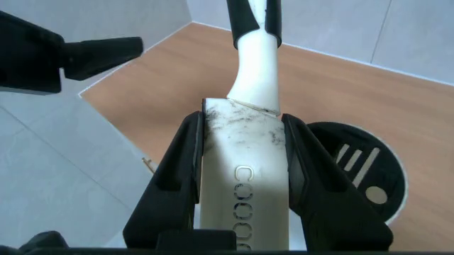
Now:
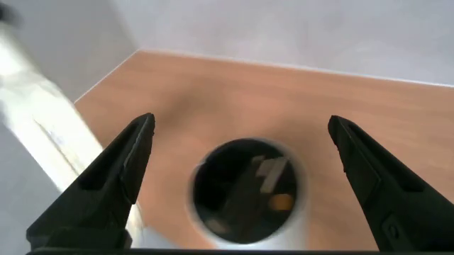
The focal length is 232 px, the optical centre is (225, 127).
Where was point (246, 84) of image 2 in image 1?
[307, 71]
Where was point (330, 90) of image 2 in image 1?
[406, 91]
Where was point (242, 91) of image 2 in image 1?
[302, 78]
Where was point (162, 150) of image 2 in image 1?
hidden
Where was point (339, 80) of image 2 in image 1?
[418, 82]
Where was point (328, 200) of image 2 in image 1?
hidden
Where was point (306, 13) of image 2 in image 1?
[402, 0]
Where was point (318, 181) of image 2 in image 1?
hidden
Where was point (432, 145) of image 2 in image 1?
out of view
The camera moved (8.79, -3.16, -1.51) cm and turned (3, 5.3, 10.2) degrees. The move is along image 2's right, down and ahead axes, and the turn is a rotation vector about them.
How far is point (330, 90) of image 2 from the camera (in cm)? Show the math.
Same point in image 1: (406, 91)
Lens distortion: small
Corrected for the turn = (406, 91) rotated by (-3, -5.3, -10.2) degrees = (365, 78)
Shift in x = 365 - 330 = 35 px
Pixels from centre = 365 - 225 = 140 px
Depth = (focal length * move right - pixels from centre * move ahead) / shift = (232 * 8.79 - 140 * (-1.51)) / 35 = (2039.28 - (-211.4)) / 35 = 2250.68 / 35 = 64.3 cm
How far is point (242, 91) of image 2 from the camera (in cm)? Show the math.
Same point in image 1: (302, 78)
Lens distortion: small
Corrected for the turn = (302, 78) rotated by (-3, -5.3, -10.2) degrees = (270, 81)
Shift in x = 270 - 242 = 28 px
Pixels from centre = 270 - 225 = 45 px
Depth = (focal length * move right - pixels from centre * move ahead) / shift = (232 * 8.79 - 45 * (-1.51)) / 28 = (2039.28 - (-67.95)) / 28 = 2107.23 / 28 = 75.3 cm
